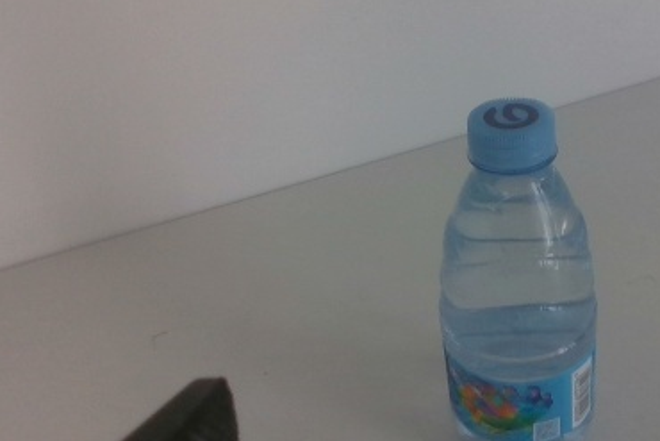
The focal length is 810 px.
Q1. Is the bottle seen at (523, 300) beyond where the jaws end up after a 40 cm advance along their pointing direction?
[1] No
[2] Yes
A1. 1

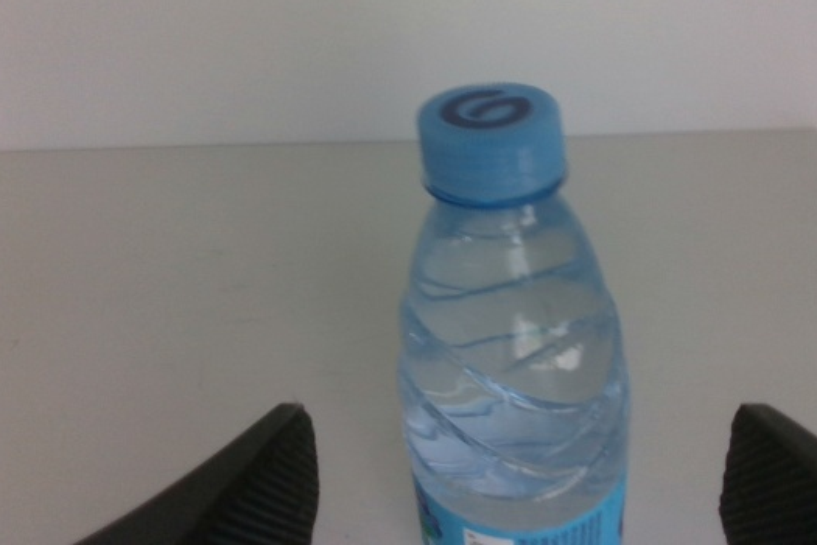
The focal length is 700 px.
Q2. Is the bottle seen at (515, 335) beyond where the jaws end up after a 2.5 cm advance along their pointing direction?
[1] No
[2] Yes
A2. 2

